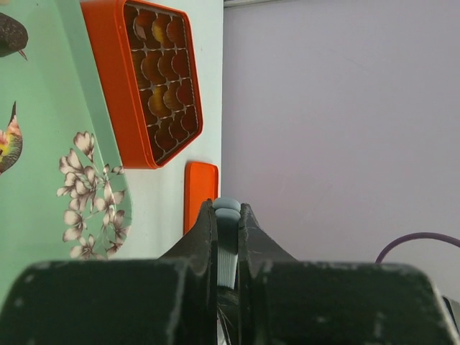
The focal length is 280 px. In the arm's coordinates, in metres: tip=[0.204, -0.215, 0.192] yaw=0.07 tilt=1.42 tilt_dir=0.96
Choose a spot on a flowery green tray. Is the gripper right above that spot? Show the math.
Flowery green tray: pixel (66, 199)
Spot straight below the gripper: left of the image
Error right in the image ≈ 0.080 m
Error up in the image ≈ -0.006 m
Image right, in the arm's axes = (cos(yaw), sin(yaw)) = (cos(0.07), sin(0.07)) = (0.998, 0.070)
Image up, in the arm's axes = (-sin(yaw), cos(yaw)) = (-0.070, 0.998)
Move = error right × image right + error up × image up = 0.080 × (0.998, 0.070) + (-0.006) × (-0.070, 0.998) = (0.080, 0.000) m
Target = tip + move = (0.204, -0.215) + (0.080, 0.000) = (0.284, -0.215) m
Length of the move = √(0.080² + 0.000²) = 0.080 m
Lined up (within 0.02 m)? 0.080 ≥ 0.02, so no
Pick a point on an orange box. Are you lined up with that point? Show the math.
Orange box: pixel (141, 39)
Spot straight below the gripper: left of the image
Error right in the image ≈ 0.145 m
Error up in the image ≈ 0.174 m
Image right, in the arm's axes = (cos(yaw), sin(yaw)) = (cos(0.07), sin(0.07)) = (0.998, 0.070)
Image up, in the arm's axes = (-sin(yaw), cos(yaw)) = (-0.070, 0.998)
Move = error right × image right + error up × image up = 0.145 × (0.998, 0.070) + 0.174 × (-0.070, 0.998) = (0.133, 0.184) m
Target = tip + move = (0.204, -0.215) + (0.133, 0.184) = (0.337, -0.031) m
Length of the move = √(0.133² + 0.184²) = 0.227 m
Lined up (within 0.02 m)? 0.227 ≥ 0.02, so no
